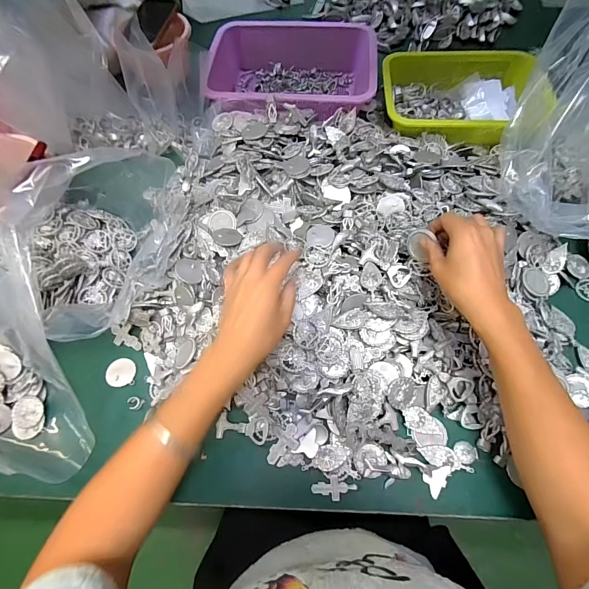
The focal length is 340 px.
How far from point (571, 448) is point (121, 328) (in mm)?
499

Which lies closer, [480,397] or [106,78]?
[480,397]

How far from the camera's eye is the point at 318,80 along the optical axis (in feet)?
2.199

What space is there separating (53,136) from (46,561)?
59.0 centimetres

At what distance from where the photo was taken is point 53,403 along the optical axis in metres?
0.421

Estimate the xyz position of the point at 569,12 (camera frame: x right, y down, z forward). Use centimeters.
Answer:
(28.7, -29.5, 35.3)

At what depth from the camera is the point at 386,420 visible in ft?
1.273

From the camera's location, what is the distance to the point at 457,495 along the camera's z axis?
0.363 metres

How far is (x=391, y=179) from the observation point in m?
0.469

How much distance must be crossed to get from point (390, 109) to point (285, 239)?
307 mm

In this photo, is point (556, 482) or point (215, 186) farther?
point (215, 186)

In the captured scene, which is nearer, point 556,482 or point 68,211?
point 556,482

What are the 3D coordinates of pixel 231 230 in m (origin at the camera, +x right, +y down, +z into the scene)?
(-0.085, -0.087, 0.454)

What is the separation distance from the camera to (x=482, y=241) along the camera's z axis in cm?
32.2

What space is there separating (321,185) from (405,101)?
0.805 feet

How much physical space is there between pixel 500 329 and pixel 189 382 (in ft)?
0.936

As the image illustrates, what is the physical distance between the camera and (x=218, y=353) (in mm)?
311

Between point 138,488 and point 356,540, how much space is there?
21.3 centimetres

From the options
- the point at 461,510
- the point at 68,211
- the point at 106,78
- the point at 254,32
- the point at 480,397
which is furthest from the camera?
the point at 254,32

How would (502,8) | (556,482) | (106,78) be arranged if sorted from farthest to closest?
(502,8)
(106,78)
(556,482)

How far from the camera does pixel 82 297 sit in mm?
457

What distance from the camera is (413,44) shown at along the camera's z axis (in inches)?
28.13

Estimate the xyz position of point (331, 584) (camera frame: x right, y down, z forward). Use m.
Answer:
(0.024, 0.187, 0.218)
